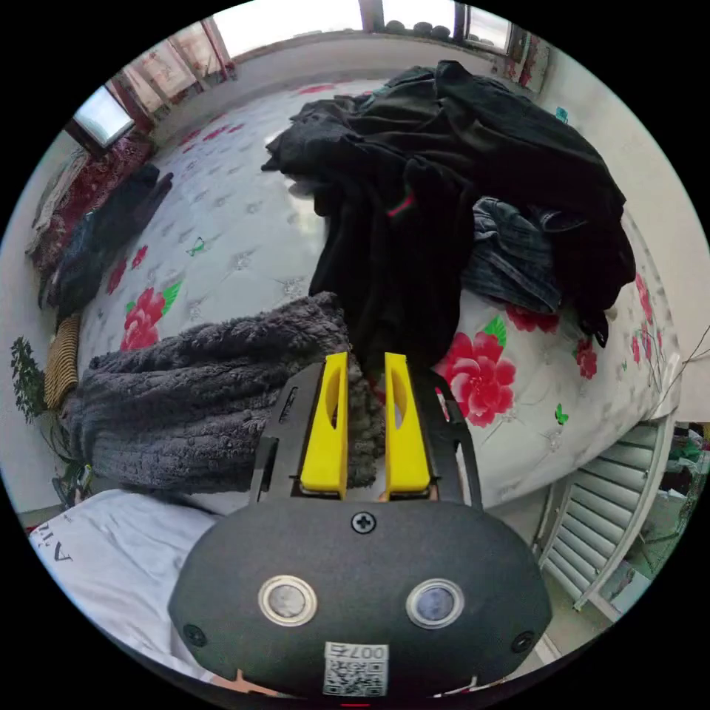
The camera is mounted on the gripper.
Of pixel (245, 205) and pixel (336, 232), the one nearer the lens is pixel (336, 232).
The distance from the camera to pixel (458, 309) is twelve inches.
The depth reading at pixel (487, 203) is ten inches.
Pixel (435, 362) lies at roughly thirteen inches from the camera.
